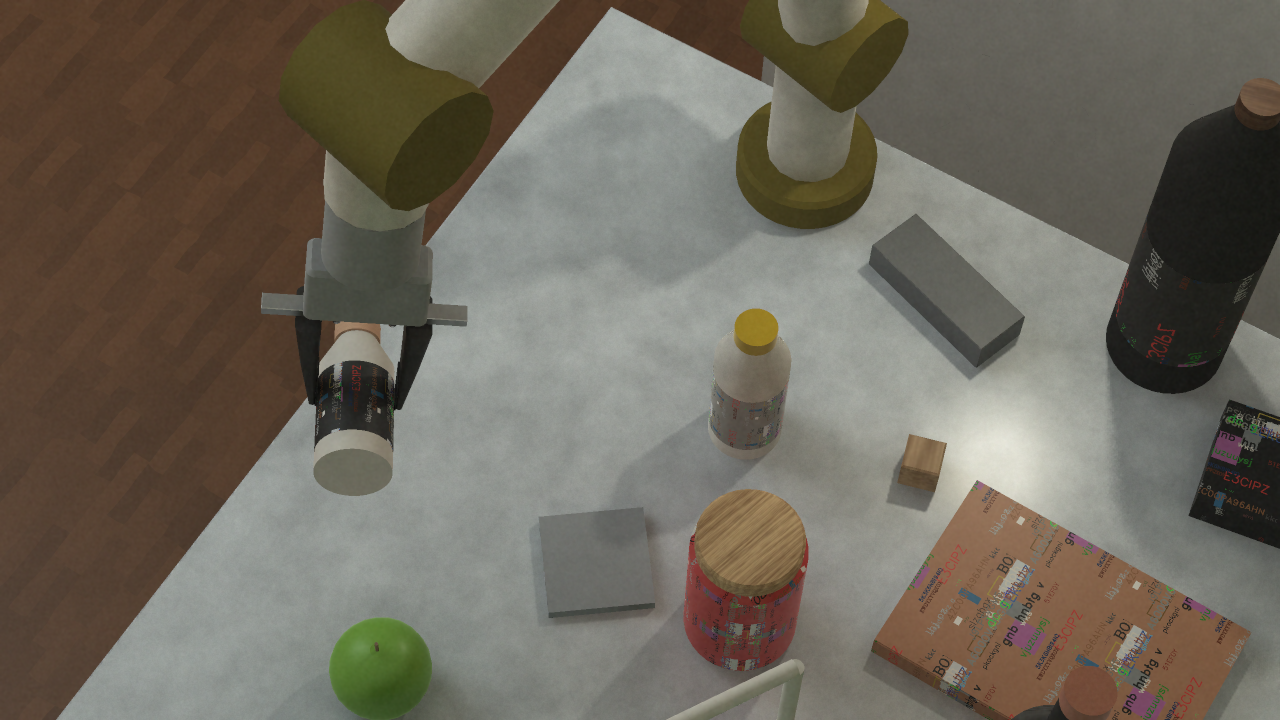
Estimate depth: the block at (946, 290). Answer in a sentence.
=> The camera is separated from the block at (946, 290) by 1.83 metres.
How far off is point (671, 623) from whoever took this picture? Answer in a sentence.
=> The camera is separated from point (671, 623) by 1.73 metres.
What is the depth value of the cube at (922, 463)? Answer in a sentence.
=> Seen from the camera, the cube at (922, 463) lies at a depth of 1.76 metres.
Which sits closer to the camera, point (640, 536) or point (214, 462), in this frame? Answer in a sentence.
=> Between point (640, 536) and point (214, 462), the lens is nearest to point (640, 536).
Could you estimate how far the bottle at (1201, 246) is from the camera? Answer in a sentence.
=> From where the picture was taken, the bottle at (1201, 246) is about 1.66 metres away.
The block at (946, 290) is how far from the jar at (745, 579)? Answer in a sentence.
=> Measured point to point, the jar at (745, 579) and the block at (946, 290) are 0.35 metres apart.
distance point (671, 623) and the bottle at (1201, 246)
Answer in a sentence.
=> Measured in 3D, the distance from point (671, 623) to the bottle at (1201, 246) is 0.45 metres.
Determine the distance from the cube at (922, 463) to point (640, 536). Answer in a sentence.
=> The cube at (922, 463) and point (640, 536) sit about 0.21 metres from each other.
